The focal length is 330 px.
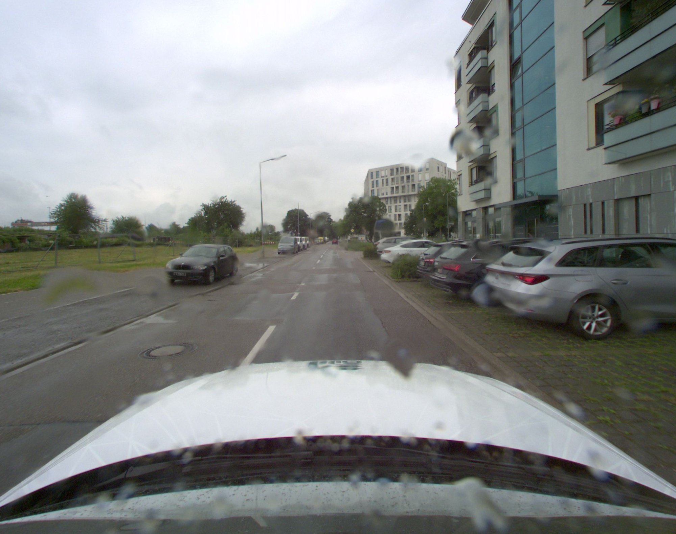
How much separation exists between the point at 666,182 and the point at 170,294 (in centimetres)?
1514

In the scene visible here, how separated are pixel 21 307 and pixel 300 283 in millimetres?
7195

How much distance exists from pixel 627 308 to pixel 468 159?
2184 centimetres

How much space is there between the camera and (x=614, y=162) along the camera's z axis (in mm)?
11229

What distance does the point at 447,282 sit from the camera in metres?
7.64

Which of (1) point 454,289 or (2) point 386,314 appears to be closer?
(2) point 386,314

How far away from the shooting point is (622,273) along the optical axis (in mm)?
4911

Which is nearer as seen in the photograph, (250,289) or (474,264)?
(474,264)

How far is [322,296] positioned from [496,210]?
16.6 metres

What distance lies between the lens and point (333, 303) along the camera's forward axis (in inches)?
313

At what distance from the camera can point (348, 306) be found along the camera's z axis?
7448 mm

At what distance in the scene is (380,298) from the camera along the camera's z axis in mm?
8511

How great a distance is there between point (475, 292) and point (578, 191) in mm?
9952

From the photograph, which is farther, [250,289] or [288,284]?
[288,284]

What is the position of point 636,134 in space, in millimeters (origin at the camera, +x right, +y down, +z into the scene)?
(9378, -4137, 10224)

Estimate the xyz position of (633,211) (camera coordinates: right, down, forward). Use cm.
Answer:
(1006, -189, 1129)

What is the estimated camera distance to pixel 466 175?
81.3ft

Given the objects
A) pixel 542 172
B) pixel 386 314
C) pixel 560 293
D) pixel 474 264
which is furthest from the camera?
pixel 542 172

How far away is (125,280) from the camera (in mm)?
11848

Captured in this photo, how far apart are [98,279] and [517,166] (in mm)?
20809

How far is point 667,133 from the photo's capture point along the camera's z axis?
30.6 feet

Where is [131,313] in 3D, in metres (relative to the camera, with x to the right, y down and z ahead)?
(-4.45, 0.97, 7.06)

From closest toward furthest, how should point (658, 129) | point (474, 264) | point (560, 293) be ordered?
point (560, 293) → point (474, 264) → point (658, 129)
